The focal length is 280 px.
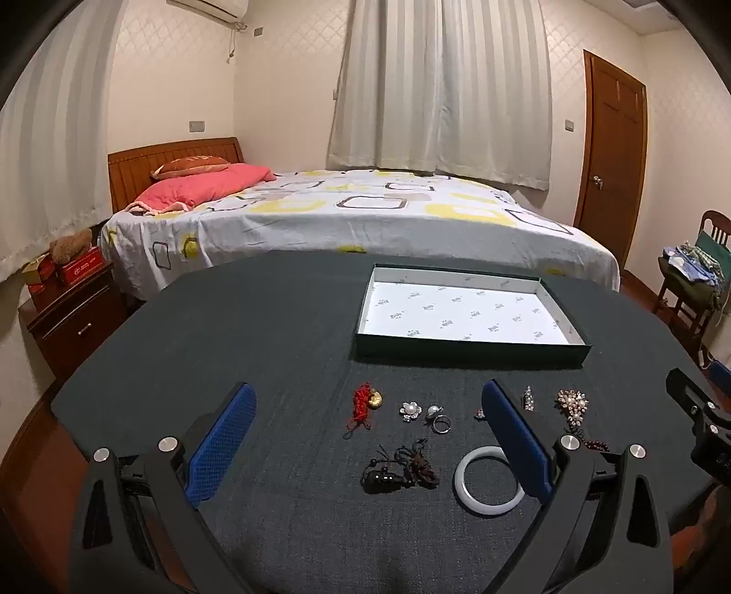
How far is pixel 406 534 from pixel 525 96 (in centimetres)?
238.6

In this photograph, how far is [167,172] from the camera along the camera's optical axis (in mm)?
1085

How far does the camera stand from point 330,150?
1889 millimetres

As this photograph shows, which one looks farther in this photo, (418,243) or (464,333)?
(418,243)

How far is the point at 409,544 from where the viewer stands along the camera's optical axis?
6.11 inches

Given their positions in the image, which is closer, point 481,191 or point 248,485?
point 248,485

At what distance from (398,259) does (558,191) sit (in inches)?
78.51

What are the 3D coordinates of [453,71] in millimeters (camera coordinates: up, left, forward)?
(1657, -601, 1391)

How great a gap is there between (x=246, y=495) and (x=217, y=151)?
2295mm

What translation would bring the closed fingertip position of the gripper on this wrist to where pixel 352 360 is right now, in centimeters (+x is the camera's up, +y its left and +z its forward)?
(-3.2, 1.9, 21.3)

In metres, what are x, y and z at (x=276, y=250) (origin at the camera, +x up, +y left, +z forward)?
(0.150, 0.248, 0.719)

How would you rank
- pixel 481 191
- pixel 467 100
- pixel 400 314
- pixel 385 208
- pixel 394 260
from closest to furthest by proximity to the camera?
pixel 400 314 → pixel 394 260 → pixel 385 208 → pixel 481 191 → pixel 467 100

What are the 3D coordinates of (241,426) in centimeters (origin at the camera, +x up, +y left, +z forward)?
(-4.5, 4.8, 9.0)

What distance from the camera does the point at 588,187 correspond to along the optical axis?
1637 mm

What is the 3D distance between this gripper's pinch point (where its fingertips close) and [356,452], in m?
0.144

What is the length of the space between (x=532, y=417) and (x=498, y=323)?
0.365 meters

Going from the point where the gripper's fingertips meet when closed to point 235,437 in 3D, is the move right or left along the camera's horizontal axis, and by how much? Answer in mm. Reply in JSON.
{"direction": "left", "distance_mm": 47}

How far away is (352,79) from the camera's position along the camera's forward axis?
1.536 meters

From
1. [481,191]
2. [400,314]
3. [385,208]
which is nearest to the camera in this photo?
[400,314]

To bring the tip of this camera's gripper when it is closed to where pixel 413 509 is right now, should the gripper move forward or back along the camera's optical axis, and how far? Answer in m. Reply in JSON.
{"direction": "forward", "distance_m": 0.052}

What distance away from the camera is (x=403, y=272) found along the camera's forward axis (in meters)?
0.506

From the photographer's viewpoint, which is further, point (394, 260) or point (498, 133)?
point (498, 133)

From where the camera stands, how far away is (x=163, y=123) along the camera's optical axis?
113.4cm

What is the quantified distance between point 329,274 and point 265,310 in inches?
6.79

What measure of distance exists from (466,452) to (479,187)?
1.749m

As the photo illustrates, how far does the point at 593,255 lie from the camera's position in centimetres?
62.6

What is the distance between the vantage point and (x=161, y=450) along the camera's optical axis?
57 mm
